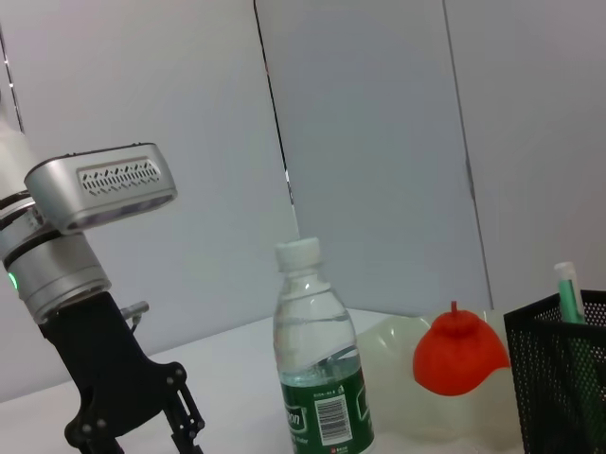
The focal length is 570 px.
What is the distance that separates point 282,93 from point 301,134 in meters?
0.083

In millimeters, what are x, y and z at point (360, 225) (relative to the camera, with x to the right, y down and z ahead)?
(79, -4, 882)

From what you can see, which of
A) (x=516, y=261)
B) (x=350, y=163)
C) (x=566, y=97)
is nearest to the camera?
(x=566, y=97)

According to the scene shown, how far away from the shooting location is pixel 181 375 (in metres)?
0.382

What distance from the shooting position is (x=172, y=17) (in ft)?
3.021

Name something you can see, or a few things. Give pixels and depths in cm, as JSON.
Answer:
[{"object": "bottle", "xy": [317, 359], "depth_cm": 38.6}]

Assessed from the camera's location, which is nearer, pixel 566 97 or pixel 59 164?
pixel 59 164

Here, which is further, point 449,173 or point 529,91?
point 449,173

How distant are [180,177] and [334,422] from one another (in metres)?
0.617

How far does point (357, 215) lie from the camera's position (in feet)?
2.892

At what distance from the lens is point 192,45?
0.935 m

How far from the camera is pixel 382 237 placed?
0.846 m

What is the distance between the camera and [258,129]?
0.991 meters

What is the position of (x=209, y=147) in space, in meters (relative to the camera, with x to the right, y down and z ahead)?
(-0.164, -0.134, 0.945)

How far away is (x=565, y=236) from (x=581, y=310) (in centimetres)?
24.3

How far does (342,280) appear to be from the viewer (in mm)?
948

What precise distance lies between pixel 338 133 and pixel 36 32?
0.455 metres

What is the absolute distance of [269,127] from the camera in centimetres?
100.2
